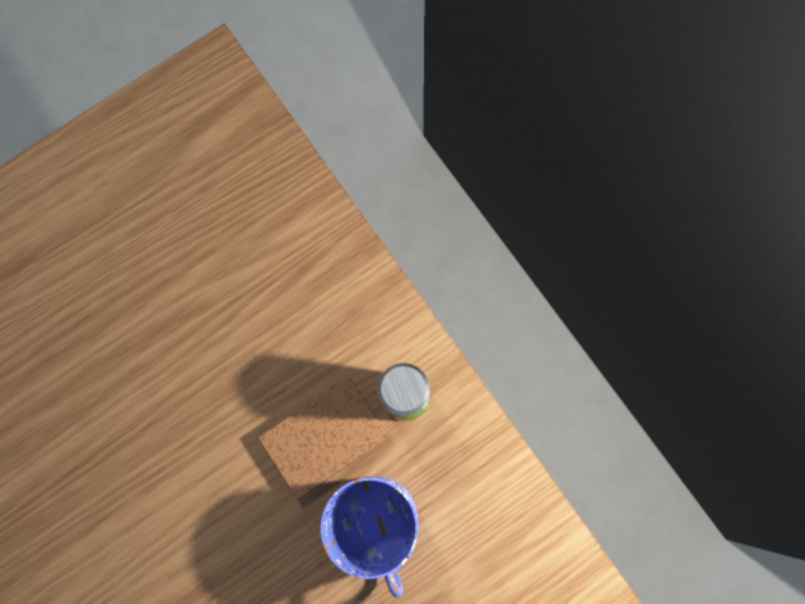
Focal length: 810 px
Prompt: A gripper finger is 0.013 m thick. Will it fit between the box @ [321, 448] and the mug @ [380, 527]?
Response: yes

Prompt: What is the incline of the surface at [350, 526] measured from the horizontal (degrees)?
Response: 0°

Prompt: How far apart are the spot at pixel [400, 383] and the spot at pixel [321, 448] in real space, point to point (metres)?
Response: 0.159 m

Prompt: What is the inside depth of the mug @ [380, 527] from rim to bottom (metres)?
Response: 0.109 m

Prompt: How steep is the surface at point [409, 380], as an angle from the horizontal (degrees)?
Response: 0°

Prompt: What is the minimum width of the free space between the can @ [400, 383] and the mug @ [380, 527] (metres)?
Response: 0.066 m

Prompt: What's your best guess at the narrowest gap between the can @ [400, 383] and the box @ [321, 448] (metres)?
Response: 0.014 m

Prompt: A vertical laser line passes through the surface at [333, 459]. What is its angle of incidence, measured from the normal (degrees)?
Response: 0°

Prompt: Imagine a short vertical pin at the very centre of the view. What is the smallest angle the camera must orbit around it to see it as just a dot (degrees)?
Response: 11°

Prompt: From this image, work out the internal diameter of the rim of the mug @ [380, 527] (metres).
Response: 0.093 m

